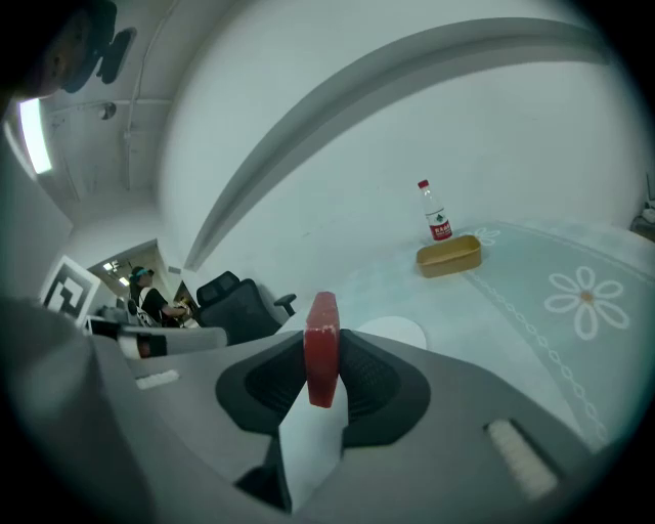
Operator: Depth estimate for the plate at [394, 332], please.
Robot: 25.5cm
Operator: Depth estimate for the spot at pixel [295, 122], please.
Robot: 59.8cm
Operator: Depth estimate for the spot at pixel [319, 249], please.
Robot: 88.6cm
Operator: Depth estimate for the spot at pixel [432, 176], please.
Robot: 52.0cm
